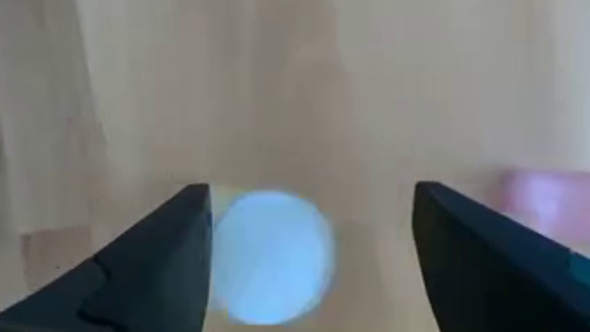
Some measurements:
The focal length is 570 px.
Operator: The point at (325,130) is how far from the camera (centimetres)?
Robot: The camera is 18.5 centimetres from the point at (325,130).
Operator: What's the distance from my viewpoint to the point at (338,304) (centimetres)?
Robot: Depth: 18.7 centimetres.
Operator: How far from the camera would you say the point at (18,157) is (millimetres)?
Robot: Looks like 298 millimetres.
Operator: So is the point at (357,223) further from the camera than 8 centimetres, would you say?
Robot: yep
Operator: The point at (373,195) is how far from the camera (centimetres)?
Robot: The camera is 18.9 centimetres from the point at (373,195).
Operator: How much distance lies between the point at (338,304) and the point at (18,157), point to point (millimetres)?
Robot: It's about 202 millimetres.
